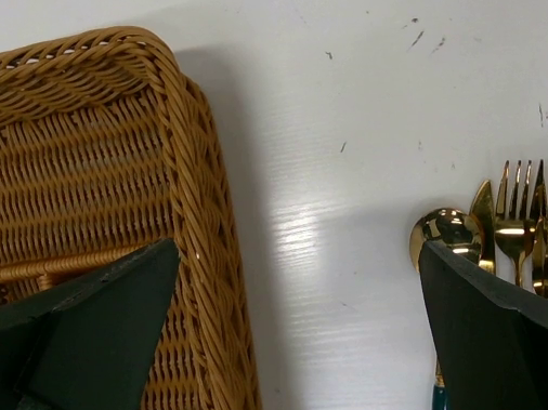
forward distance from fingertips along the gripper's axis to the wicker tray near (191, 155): 8 cm
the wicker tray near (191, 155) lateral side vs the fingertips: left
